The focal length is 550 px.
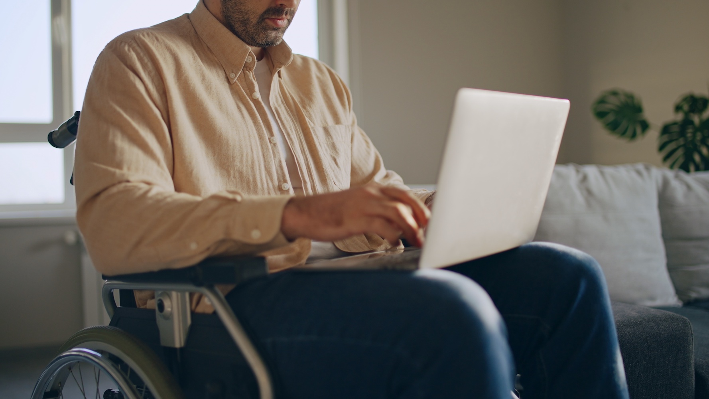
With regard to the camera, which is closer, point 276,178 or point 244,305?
point 244,305

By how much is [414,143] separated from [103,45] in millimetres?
1694

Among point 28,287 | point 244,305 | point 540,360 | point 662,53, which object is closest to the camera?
point 244,305

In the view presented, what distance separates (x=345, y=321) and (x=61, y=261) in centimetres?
228

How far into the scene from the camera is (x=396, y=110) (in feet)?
10.1

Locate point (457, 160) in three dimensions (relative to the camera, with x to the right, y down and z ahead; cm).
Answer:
(12, -4, 63)

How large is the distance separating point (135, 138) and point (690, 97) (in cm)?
271

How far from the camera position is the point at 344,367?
2.10ft

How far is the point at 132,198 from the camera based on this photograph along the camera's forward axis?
73 centimetres

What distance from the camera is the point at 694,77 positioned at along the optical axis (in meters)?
2.82

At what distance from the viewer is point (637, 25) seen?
3.09 metres

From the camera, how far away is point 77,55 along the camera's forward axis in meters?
2.68

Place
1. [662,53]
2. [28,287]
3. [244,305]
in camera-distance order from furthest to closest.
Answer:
[662,53], [28,287], [244,305]

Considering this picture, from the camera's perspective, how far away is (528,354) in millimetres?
915

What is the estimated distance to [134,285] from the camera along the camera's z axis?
82cm

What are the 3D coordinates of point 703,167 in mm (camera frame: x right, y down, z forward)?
(1688, -155, 2646)

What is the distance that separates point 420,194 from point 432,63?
2194 millimetres

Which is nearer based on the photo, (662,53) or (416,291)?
(416,291)

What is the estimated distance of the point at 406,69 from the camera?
309 cm

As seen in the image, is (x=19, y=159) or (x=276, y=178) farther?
(x=19, y=159)

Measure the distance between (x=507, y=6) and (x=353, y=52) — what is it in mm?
1109

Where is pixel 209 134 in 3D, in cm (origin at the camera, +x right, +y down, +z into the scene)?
(-25, -11, 96)

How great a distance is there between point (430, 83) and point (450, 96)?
0.15 metres
